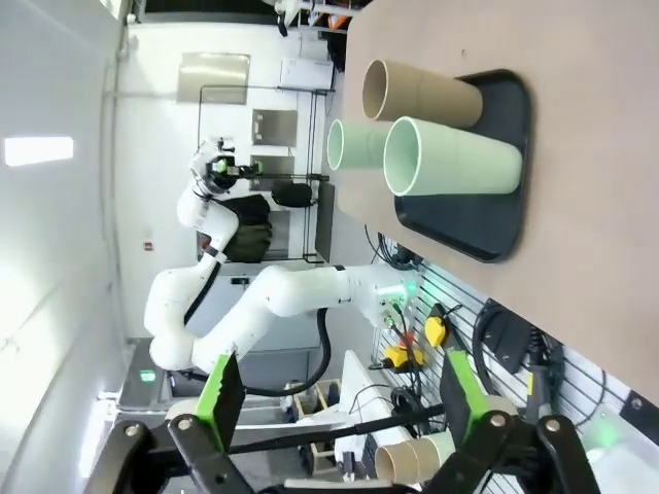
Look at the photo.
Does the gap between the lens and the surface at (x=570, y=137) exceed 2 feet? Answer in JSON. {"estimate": false}
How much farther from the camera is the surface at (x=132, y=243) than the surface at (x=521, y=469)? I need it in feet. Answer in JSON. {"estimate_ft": 13.2}
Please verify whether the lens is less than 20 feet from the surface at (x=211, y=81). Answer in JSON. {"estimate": true}
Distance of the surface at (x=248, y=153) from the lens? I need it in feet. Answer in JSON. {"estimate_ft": 13.7}
